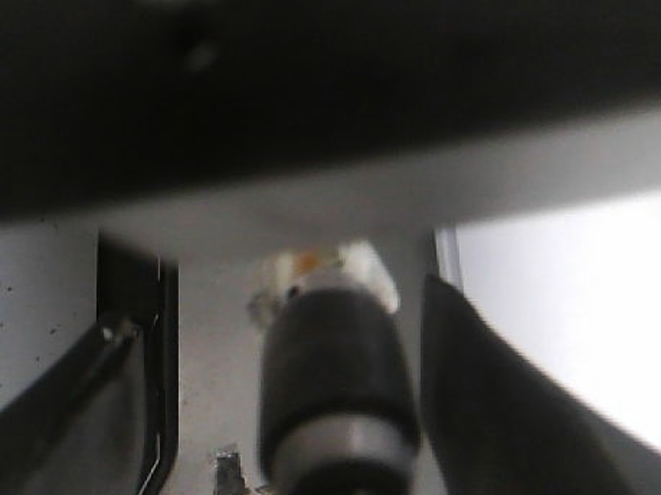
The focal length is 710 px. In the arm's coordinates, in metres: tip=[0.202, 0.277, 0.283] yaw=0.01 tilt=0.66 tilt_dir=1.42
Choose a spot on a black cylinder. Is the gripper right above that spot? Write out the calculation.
Black cylinder: pixel (336, 399)
Spot straight below the gripper: (290, 360)
Offset right in the picture ≈ 0.003 m
Offset up in the picture ≈ -0.006 m
Picture right, in the arm's axes = (cos(yaw), sin(yaw)) = (cos(0.01), sin(0.01)) = (1.000, 0.010)
Picture up, in the arm's axes = (-sin(yaw), cos(yaw)) = (-0.010, 1.000)
Move = offset right · picture right + offset up · picture up = 0.003 · (1.000, 0.010) + (-0.006) · (-0.010, 1.000) = (0.003, -0.006) m
Goal = tip + move = (0.202, 0.277) + (0.003, -0.006) = (0.205, 0.271) m
Length of the move = √(0.003² + (-0.006)²) = 0.007 m
Lined up (within 0.02 m)? 0.007 < 0.02, so yes
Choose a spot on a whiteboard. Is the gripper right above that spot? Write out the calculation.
Whiteboard: pixel (594, 311)
Spot straight below the gripper: (290, 360)
Offset right in the picture ≈ 0.197 m
Offset up in the picture ≈ 0.030 m
Picture right, in the arm's axes = (cos(yaw), sin(yaw)) = (cos(0.01), sin(0.01)) = (1.000, 0.010)
Picture up, in the arm's axes = (-sin(yaw), cos(yaw)) = (-0.010, 1.000)
Move = offset right · picture right + offset up · picture up = 0.197 · (1.000, 0.010) + 0.030 · (-0.010, 1.000) = (0.197, 0.032) m
Goal = tip + move = (0.202, 0.277) + (0.197, 0.032) = (0.399, 0.309) m
Length of the move = √(0.197² + 0.032²) = 0.200 m
Lined up (within 0.02 m)? 0.200 ≥ 0.02, so no
